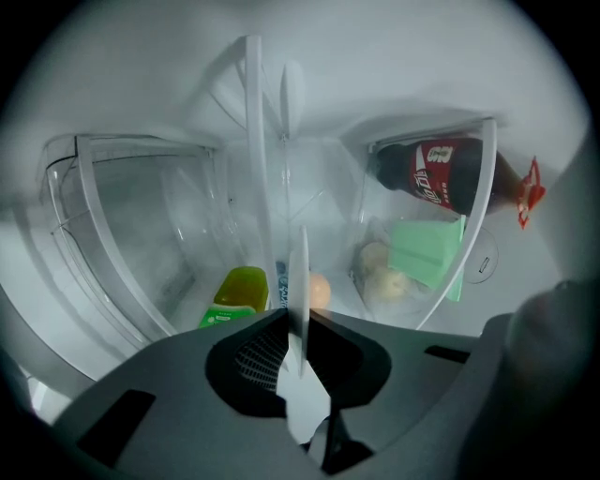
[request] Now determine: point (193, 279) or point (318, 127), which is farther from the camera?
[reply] Point (193, 279)
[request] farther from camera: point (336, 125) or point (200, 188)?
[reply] Point (200, 188)
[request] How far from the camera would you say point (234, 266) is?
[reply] 39 cm
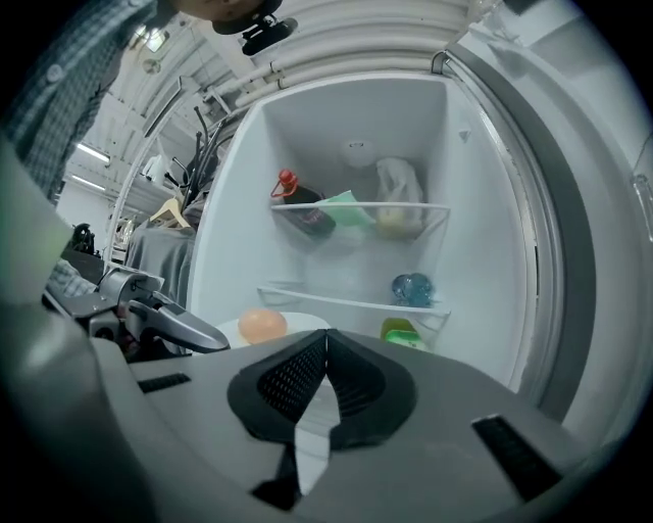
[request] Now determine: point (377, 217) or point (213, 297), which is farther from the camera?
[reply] Point (377, 217)
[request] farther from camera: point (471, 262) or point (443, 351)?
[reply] Point (443, 351)
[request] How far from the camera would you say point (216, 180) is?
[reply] 24 cm
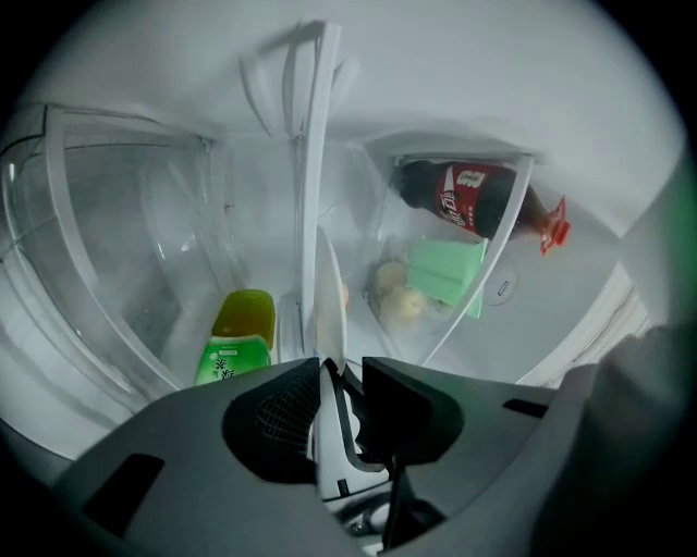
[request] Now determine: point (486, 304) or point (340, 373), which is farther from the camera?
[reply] Point (486, 304)
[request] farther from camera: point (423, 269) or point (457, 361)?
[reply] Point (457, 361)
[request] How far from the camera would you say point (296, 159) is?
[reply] 26 cm
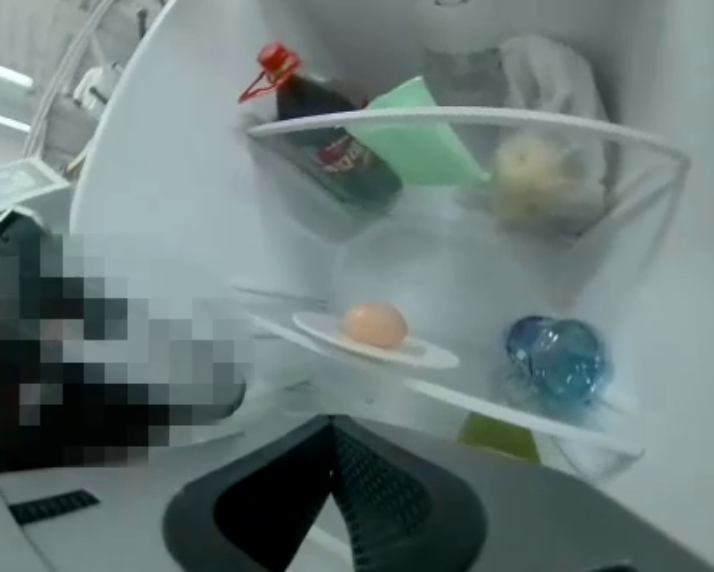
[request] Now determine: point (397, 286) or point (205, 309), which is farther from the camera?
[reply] Point (397, 286)
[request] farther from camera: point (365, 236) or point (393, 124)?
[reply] Point (365, 236)
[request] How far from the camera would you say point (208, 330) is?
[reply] 29 cm
